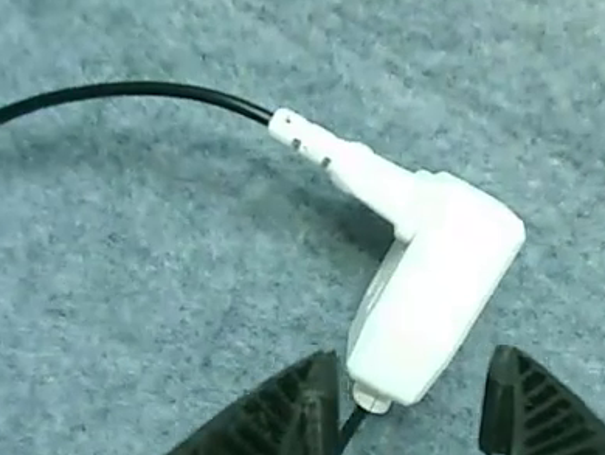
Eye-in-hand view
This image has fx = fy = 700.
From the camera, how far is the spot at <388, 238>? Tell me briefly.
Somewhere near 6.9 in.
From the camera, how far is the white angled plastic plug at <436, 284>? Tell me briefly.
Somewhere near 5.4 in.
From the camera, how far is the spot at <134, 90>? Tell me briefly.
Somewhere near 7.0 in.
